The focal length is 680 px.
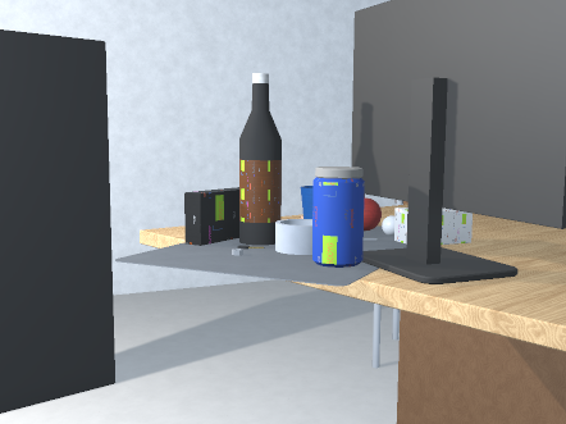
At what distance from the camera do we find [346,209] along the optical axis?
0.997m

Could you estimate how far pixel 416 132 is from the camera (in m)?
0.996

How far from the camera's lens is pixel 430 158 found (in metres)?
0.966

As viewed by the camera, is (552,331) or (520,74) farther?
(520,74)

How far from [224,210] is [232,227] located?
4.0 cm

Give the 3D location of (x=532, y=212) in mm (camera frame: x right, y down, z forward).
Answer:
(307, 0, 816)

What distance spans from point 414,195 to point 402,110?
15.3 cm

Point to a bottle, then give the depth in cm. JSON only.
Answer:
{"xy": [260, 169], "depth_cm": 119.3}

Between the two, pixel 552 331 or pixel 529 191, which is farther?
pixel 529 191

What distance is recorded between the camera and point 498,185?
0.871m

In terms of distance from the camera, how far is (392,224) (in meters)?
1.305

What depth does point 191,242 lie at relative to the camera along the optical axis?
3.971ft

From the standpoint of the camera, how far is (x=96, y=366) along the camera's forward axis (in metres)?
2.390

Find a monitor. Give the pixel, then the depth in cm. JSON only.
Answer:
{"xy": [470, 106], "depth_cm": 91.9}

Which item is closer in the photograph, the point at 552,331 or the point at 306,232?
the point at 552,331

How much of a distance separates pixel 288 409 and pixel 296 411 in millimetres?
33

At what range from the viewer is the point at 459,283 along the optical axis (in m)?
0.910

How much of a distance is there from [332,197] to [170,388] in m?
1.604

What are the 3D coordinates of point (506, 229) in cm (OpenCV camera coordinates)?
(48.2, 3.8, 143.3)

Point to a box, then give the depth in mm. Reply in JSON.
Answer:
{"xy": [211, 215], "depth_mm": 1219}
